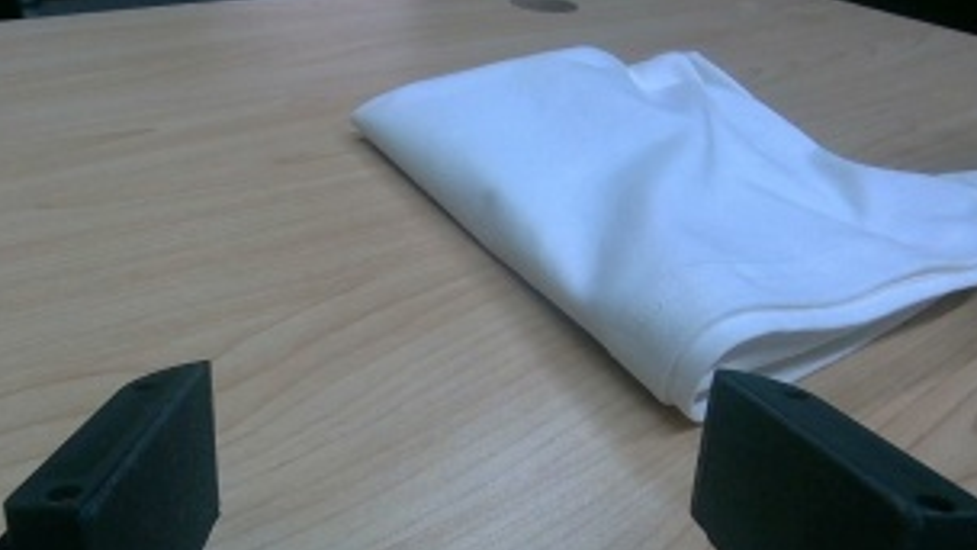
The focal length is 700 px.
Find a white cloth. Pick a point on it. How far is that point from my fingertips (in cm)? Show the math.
Where the fingertips would meet: pixel (448, 397), depth ≈ 11.4 cm
White cloth: pixel (731, 249), depth ≈ 18.9 cm
Ahead = object depth - fingertip depth = 18.9 - 11.4 = 7.5 cm
Right of the fingertips ≈ 8.3 cm
Down from the fingertips ≈ -3.5 cm
Straight-line distance = √(ahead² + right² + down²) = √(7.5² + 8.3² + (-3.5)²) = 11.7 cm
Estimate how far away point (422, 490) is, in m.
0.159
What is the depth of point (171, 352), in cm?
19.1
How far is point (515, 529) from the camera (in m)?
0.152
